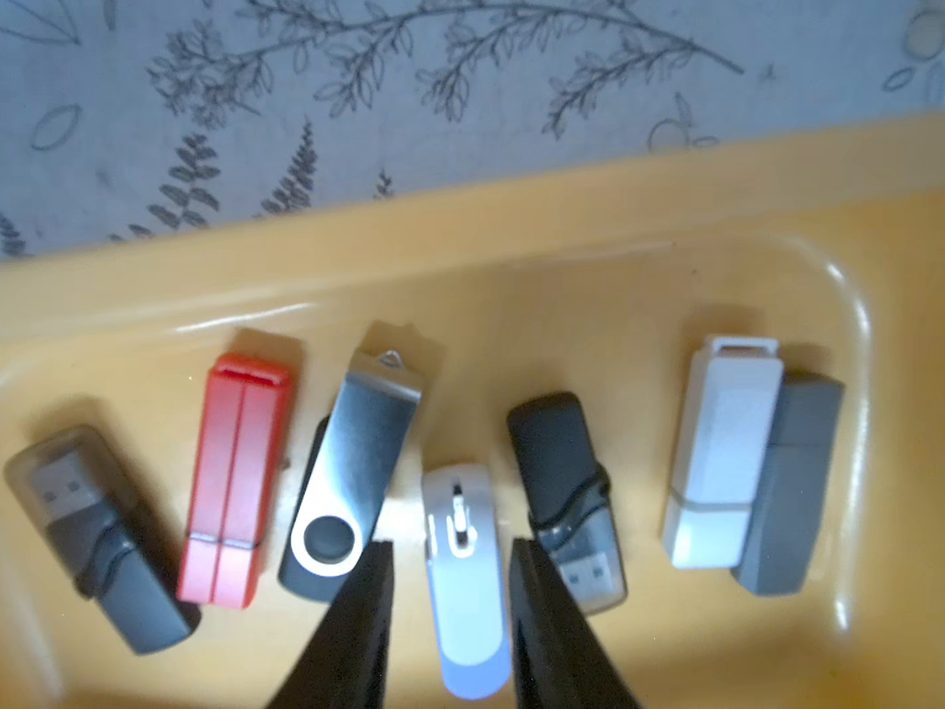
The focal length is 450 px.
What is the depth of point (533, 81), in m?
0.094
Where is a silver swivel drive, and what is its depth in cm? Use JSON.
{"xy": [355, 464], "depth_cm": 9.7}
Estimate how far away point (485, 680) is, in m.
0.110
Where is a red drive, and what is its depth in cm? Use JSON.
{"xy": [235, 484], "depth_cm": 9.9}
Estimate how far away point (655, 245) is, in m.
0.100
